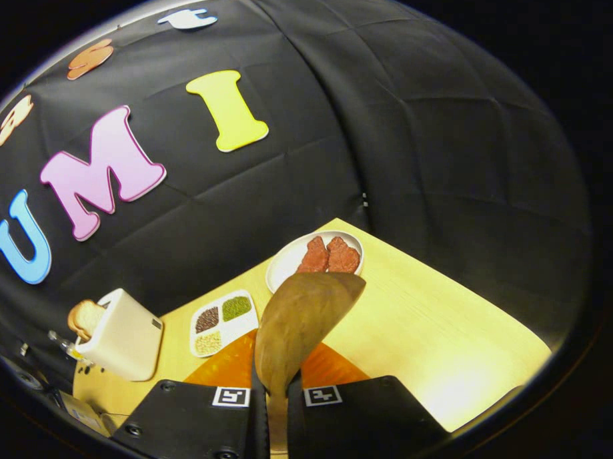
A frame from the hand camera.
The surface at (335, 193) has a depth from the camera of 76.1 cm.
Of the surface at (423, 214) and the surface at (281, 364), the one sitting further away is the surface at (423, 214).
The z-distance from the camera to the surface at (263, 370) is 7.0 cm.
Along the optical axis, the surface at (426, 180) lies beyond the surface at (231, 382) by 55.4 cm.
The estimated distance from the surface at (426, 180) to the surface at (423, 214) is 14.7 cm.
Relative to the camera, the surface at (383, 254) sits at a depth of 39.3 cm.
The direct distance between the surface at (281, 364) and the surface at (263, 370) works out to 0.9 cm.
